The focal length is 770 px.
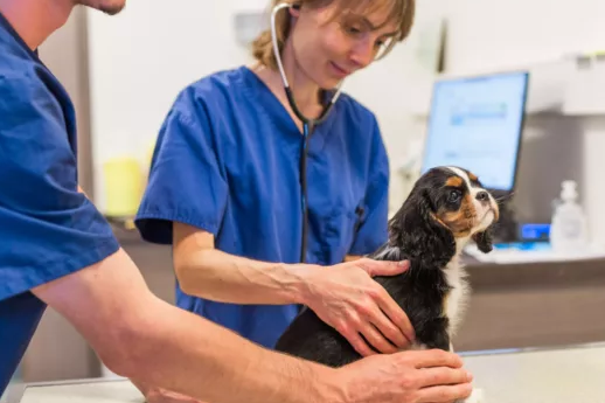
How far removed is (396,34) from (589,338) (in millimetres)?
995

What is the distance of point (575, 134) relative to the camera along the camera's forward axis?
210 centimetres

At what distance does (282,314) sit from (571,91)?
1139 mm

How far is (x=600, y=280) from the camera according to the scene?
1868 mm

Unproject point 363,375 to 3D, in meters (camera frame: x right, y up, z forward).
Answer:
(0.08, -0.22, 0.96)

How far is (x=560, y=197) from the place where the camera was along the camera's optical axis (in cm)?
219

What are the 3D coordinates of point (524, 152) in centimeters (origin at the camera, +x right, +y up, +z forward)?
(69, 15, 238)

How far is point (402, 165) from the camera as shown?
293 cm

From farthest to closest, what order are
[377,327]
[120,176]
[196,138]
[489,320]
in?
1. [120,176]
2. [489,320]
3. [196,138]
4. [377,327]

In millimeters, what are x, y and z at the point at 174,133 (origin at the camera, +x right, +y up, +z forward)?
(-208, 110, 1256)

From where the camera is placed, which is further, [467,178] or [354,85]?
[354,85]

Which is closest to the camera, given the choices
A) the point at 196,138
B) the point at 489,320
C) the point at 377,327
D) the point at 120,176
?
the point at 377,327

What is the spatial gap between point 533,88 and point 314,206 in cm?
118

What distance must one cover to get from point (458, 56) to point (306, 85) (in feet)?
5.68

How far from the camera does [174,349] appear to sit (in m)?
0.79

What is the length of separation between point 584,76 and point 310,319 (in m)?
1.24

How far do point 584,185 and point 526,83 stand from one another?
319mm

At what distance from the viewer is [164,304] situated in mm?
797

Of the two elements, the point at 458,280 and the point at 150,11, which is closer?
the point at 458,280

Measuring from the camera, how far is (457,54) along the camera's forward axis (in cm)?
300

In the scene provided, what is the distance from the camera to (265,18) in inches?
57.2

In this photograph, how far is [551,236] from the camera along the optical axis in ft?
6.73

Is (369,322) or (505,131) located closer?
(369,322)
